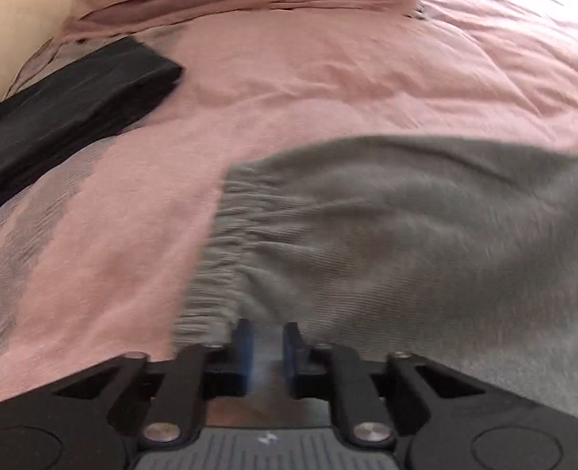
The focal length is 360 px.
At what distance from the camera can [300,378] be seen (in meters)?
0.094

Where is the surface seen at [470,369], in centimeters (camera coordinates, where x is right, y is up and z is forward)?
(8.7, -6.3, 14.7)

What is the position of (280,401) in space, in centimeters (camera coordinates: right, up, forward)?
(-0.3, -7.3, 14.6)

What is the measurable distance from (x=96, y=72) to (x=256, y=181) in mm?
402

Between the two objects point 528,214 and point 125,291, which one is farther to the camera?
point 125,291

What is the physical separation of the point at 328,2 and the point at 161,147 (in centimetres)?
40.9

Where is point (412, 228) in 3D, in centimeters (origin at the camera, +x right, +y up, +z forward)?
(6.5, 0.4, 18.3)

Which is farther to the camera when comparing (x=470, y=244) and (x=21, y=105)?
(x=21, y=105)

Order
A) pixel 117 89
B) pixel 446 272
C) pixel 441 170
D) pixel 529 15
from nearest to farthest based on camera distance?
pixel 446 272, pixel 441 170, pixel 117 89, pixel 529 15

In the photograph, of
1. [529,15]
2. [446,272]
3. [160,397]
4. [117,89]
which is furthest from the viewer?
[529,15]

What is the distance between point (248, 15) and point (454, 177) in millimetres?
486

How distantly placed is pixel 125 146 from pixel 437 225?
1.006ft

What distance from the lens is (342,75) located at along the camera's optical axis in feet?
1.210

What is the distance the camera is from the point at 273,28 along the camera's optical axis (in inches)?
18.39

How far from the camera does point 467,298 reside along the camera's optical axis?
0.539ft

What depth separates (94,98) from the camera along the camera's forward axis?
378 millimetres

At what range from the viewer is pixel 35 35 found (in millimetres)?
573

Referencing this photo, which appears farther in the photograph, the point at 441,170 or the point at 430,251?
the point at 441,170

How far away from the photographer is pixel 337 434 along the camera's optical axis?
61mm

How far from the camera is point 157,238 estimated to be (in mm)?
249

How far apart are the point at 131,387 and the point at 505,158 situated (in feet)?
0.776

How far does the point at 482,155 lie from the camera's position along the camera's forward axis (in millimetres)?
203

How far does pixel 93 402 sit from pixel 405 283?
0.146 m
